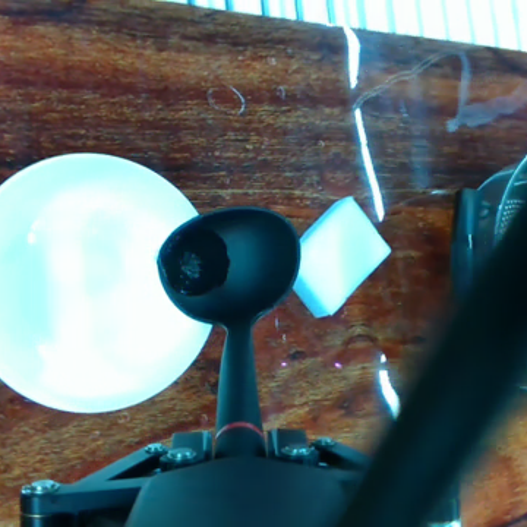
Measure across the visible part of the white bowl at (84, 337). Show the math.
Physical size ~ 18.0 cm
Edge pixels: (64, 156), (96, 412)
Size in the image = sqrt((96 - 64)**2 + (412 - 156)**2) = 258 px
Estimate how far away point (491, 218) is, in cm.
64.4
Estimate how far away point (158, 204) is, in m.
0.509
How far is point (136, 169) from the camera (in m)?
0.486
